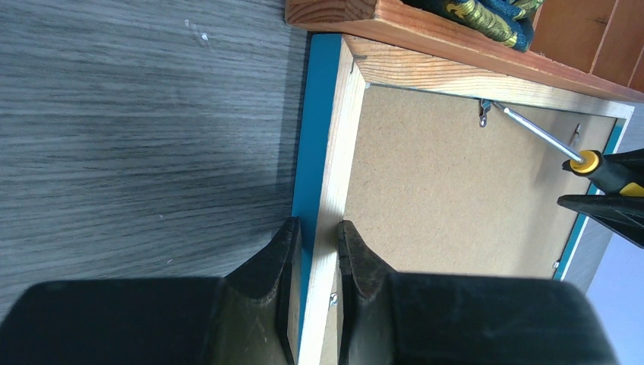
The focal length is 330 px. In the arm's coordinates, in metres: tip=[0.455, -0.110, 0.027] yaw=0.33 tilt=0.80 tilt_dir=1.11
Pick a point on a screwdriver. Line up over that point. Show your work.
Screwdriver: at (616, 180)
Where the gripper would land: (316, 223)
Offset right in the picture: about 0.241 m
Offset up in the picture: about -0.013 m, after correcting for the viewing angle (in raw pixels, the point is above the landing spot)
Picture right, in the arm's axes = (cos(yaw), sin(yaw)) = (cos(0.33), sin(0.33)) = (0.946, 0.324)
Picture up, in the arm's axes = (-sin(yaw), cos(yaw)) = (-0.324, 0.946)
Move = offset right * picture right + offset up * picture up = 0.241 * (0.946, 0.324) + (-0.013) * (-0.324, 0.946) = (0.232, 0.066) m
New position = tip + move = (0.455, -0.110) + (0.232, 0.066) = (0.687, -0.044) m
Length of the move = sqrt(0.232^2 + 0.066^2) = 0.241 m
Lined up to begin with (within 0.02 m)? 0.241 >= 0.02, so no
